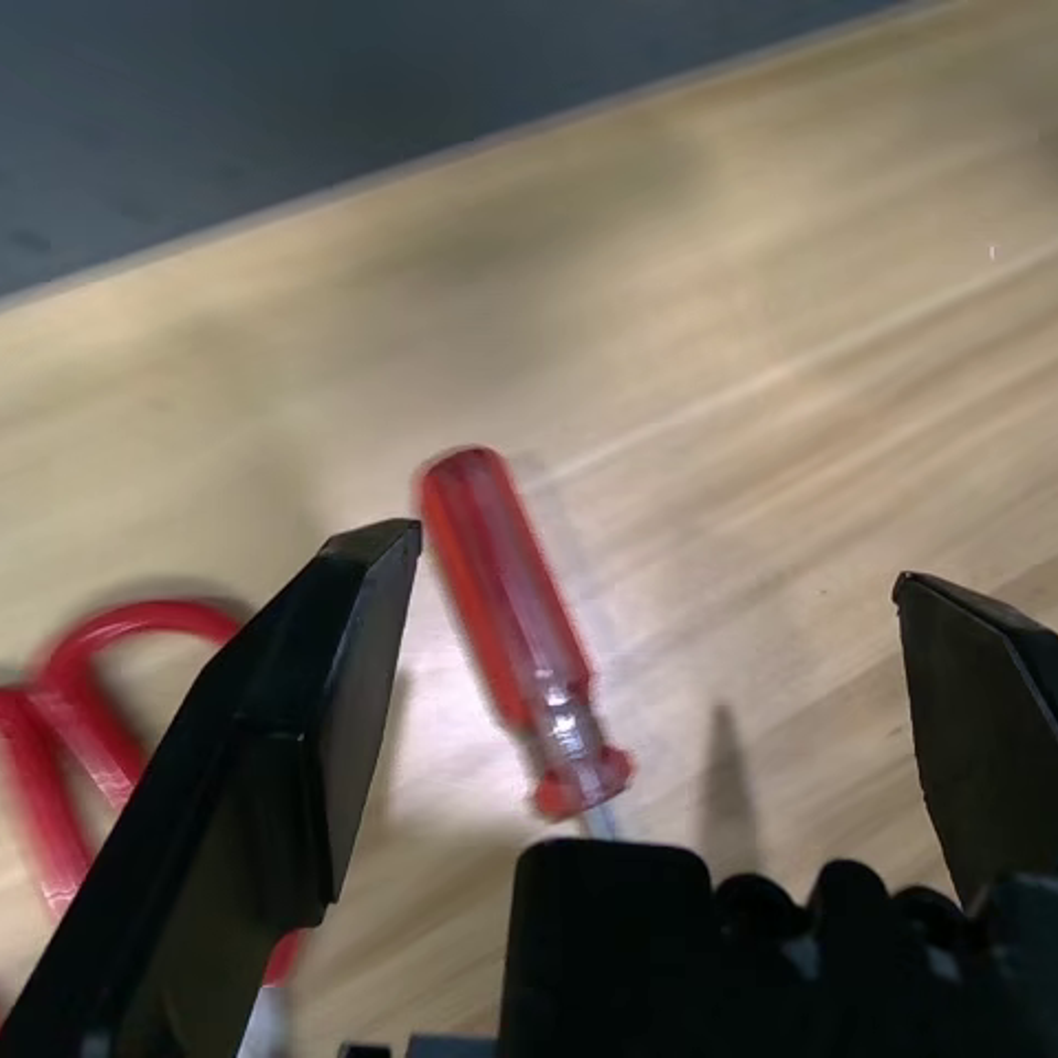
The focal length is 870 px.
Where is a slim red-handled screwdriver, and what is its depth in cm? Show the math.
Location: (519, 618)
Opposite edges: (445, 457), (592, 809)
Span in pixels = sqrt((592 - 445)^2 + (809 - 457)^2) = 381 px
True span: about 8.6 cm
Depth = focal length * true span / span in pixels = 870 * 8.6 / 381 = 19.6 cm
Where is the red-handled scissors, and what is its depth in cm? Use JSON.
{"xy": [42, 708], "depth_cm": 18.3}
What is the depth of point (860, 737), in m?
0.199
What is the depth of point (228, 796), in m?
0.071
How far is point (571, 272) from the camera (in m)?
0.230
